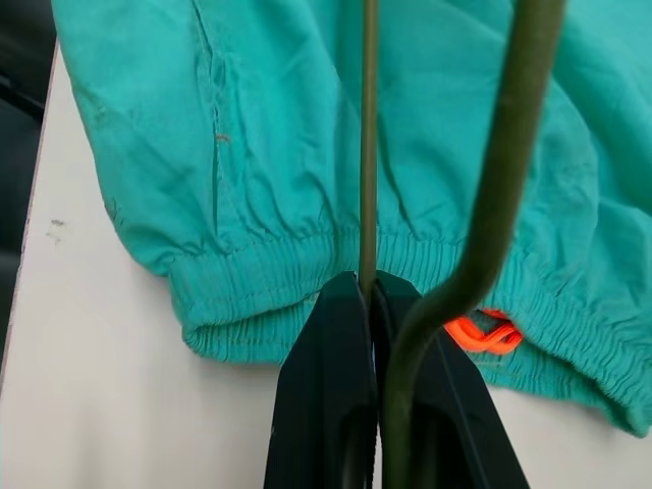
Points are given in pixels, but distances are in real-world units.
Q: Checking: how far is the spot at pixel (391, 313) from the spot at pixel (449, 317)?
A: 0.6 in
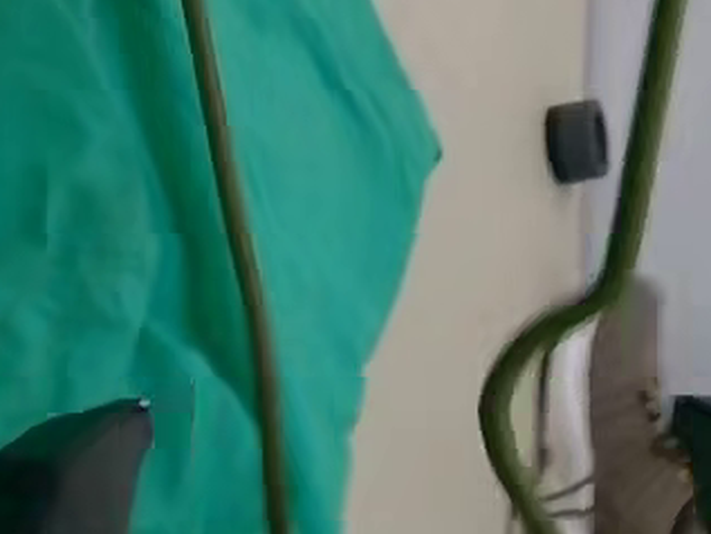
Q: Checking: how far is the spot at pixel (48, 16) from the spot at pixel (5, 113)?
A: 1.0 in
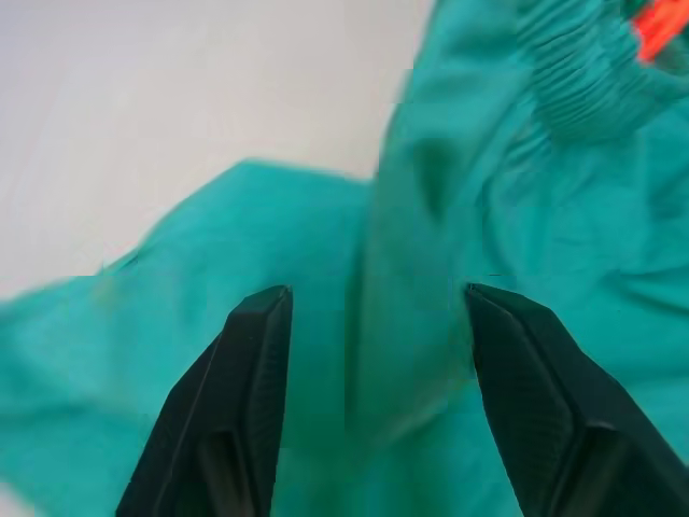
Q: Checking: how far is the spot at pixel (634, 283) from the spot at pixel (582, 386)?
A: 4.2 in
